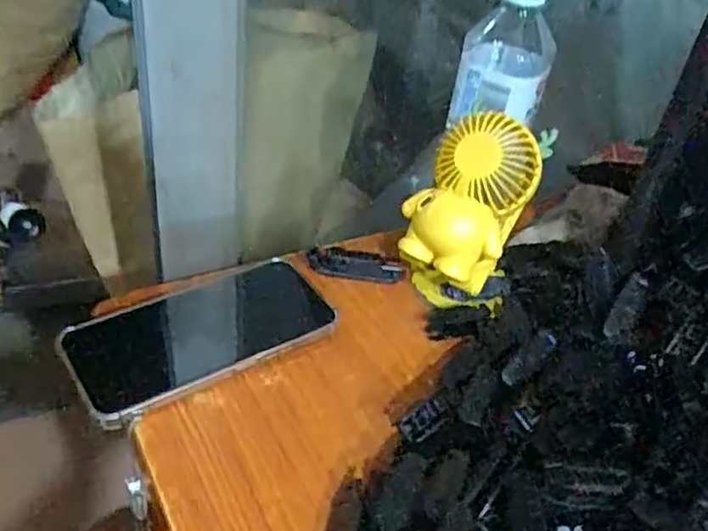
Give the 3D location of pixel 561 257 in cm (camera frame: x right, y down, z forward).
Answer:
(15.6, -0.6, 50.6)

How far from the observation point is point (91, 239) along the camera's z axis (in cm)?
66.9

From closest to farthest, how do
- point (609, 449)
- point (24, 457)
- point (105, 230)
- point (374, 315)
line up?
point (609, 449) < point (374, 315) < point (105, 230) < point (24, 457)

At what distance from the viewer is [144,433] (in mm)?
384

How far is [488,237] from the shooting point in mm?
431

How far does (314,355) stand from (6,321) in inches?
37.35

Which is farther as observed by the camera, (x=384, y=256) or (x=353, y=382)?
(x=384, y=256)

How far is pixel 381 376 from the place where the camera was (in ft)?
1.454

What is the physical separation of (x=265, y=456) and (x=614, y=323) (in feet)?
0.765

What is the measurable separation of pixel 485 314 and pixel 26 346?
3.210 ft

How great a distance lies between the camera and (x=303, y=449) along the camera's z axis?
39.3cm

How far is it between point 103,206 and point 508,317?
1.353 feet

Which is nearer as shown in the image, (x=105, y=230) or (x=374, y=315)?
(x=374, y=315)

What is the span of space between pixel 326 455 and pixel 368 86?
1.875ft

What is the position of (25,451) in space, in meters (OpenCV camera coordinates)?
(-0.517, 0.294, 1.064)

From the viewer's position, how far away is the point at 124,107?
0.645 metres

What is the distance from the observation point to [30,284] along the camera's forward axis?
46.60 inches

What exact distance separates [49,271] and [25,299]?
0.238ft

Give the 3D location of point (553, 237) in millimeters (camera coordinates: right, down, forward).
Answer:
(161, -22, 542)

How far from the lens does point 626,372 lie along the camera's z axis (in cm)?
37.6

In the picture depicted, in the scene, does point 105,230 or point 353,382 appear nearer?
point 353,382

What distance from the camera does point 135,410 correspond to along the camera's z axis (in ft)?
1.256

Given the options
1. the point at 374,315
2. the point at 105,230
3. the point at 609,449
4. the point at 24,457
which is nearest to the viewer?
the point at 609,449
